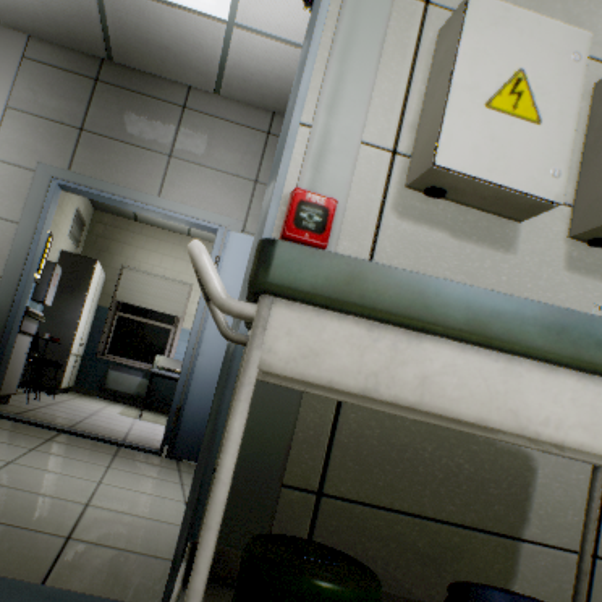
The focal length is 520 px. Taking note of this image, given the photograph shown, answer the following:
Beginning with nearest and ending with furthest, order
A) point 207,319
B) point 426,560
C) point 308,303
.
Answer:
point 308,303
point 426,560
point 207,319

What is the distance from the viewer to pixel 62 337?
7.28 meters

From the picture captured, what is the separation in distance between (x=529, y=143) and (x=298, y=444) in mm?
1002

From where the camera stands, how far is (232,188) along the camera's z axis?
4747 mm

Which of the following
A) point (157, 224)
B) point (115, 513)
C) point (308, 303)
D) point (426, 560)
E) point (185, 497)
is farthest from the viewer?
point (157, 224)

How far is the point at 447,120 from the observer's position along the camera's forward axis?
56.3 inches

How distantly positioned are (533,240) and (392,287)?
1034mm

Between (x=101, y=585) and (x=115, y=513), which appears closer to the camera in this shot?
(x=101, y=585)

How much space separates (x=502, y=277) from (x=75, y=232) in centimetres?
790

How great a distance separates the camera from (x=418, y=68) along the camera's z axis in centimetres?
162

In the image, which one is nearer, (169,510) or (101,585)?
(101,585)

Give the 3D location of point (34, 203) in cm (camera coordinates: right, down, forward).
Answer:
(-231, -84, 423)

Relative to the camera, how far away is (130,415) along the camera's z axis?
7127mm

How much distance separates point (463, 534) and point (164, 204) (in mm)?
3806

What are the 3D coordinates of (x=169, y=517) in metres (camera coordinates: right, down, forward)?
(-0.66, 1.08, 2.46)

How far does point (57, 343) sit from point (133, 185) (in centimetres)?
385

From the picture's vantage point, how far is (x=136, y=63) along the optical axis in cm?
457

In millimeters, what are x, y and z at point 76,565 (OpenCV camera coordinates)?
(-739, 870, 1575)

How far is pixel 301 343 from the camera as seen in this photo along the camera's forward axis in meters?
0.78

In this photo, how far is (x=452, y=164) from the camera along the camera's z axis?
4.64ft

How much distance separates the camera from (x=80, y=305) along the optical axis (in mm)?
7421

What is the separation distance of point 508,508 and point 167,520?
158 centimetres
